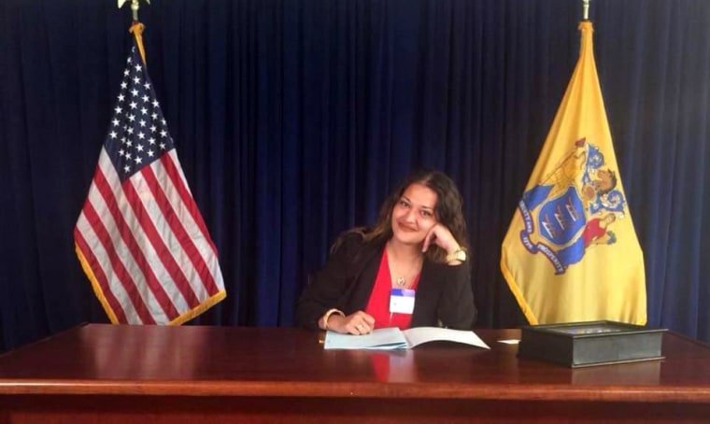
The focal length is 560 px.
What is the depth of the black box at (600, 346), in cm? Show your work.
Opposite edges: (518, 348), (663, 339)
Actual span ≈ 36.8 cm
Span in the image = √((663 - 518)² + (348 - 339)²) = 145 px
Depth = focal length · actual span / span in the image = 560 · 36.8 / 145 = 142.1 cm
